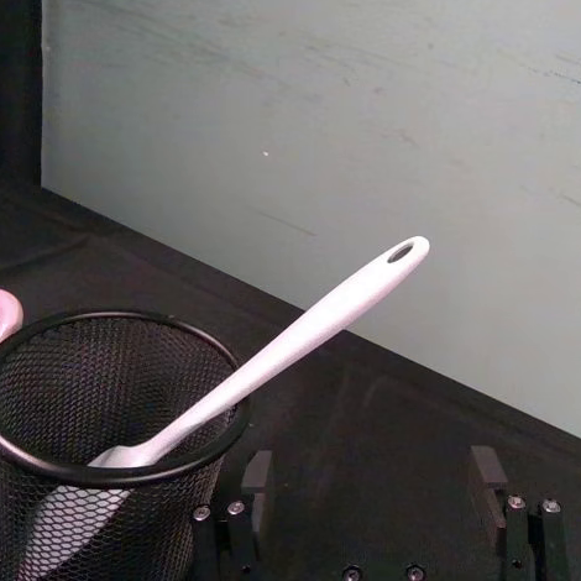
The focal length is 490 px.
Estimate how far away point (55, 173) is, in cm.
87.3
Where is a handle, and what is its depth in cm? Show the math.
Position in the image: (367, 287)
Endpoints: (148, 454), (427, 241)
Span in the image = √((427 - 148)² + (454 - 241)²) = 351 px
Actual span ≈ 12.9 cm
Depth = focal length × actual span / span in the image = 490 × 12.9 / 351 = 18.0 cm
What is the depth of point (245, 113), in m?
0.719
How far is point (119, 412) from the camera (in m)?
0.215
